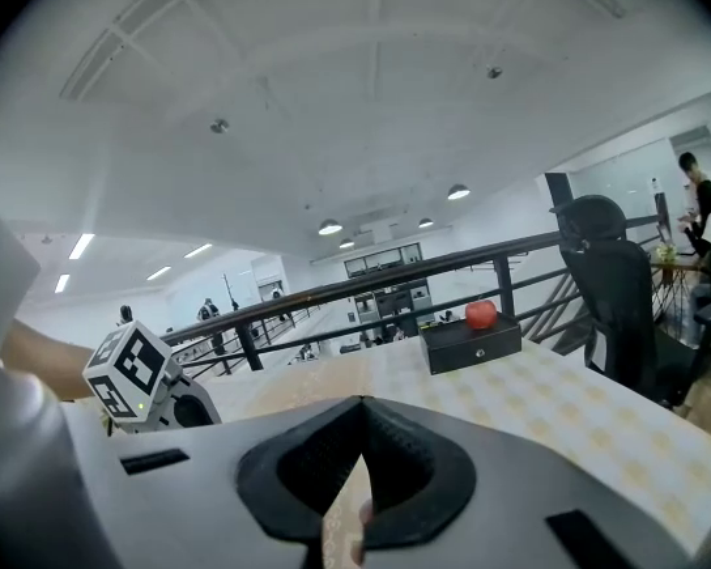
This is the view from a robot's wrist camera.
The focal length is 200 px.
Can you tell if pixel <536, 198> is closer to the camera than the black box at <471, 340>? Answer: no
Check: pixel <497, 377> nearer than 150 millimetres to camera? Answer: no
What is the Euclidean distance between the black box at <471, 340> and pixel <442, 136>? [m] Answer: They're about 4.513 metres apart.
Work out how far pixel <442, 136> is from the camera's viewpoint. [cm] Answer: Its depth is about 330.7 centimetres.
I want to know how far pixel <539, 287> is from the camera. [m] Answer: The depth is 2.253 metres.
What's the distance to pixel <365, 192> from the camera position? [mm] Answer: Estimated at 4968 millimetres.
